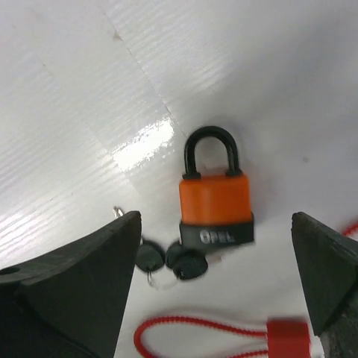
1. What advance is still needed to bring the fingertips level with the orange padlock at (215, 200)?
roughly 0.018 m
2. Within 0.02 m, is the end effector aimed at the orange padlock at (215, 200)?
yes
